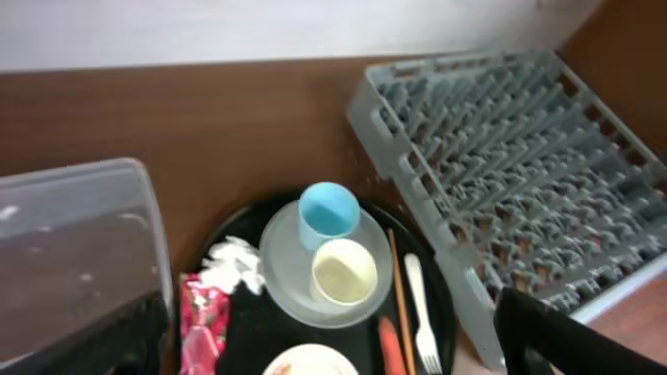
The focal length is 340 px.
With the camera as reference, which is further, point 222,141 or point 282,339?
point 222,141

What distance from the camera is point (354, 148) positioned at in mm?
607

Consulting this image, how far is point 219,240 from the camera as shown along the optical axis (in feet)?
1.490

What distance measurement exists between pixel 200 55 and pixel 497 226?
602 millimetres

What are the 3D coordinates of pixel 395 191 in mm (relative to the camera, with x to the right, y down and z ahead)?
(104, 4, 578)

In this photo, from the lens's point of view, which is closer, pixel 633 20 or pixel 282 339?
pixel 282 339

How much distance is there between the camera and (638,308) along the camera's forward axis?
57.0cm

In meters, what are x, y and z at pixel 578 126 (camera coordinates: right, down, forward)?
(0.522, -0.133, 0.716)

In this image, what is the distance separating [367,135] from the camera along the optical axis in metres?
0.592

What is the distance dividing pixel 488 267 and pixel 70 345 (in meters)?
0.443

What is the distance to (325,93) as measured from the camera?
661 mm

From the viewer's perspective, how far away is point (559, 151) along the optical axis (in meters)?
0.713

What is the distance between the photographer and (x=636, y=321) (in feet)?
1.828

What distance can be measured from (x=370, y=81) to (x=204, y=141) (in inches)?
11.21

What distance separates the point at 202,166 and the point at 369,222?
0.270 m

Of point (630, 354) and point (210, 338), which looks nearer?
point (630, 354)

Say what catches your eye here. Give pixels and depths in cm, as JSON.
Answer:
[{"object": "red crinkled wrapper", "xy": [203, 319], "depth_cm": 39.0}]

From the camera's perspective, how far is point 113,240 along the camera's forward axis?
1.419 feet
